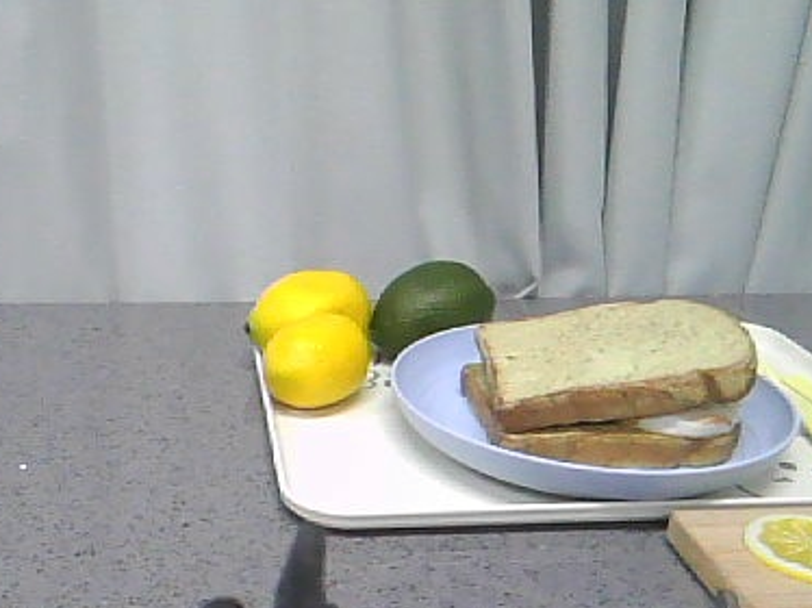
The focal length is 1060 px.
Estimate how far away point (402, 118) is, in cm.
80.5
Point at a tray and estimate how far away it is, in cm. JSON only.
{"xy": [346, 459], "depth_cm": 60.3}
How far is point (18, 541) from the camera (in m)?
0.520
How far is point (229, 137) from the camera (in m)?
0.797
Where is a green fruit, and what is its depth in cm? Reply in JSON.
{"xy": [433, 302], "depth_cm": 70.0}
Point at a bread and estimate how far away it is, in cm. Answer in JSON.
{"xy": [611, 355], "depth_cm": 59.0}
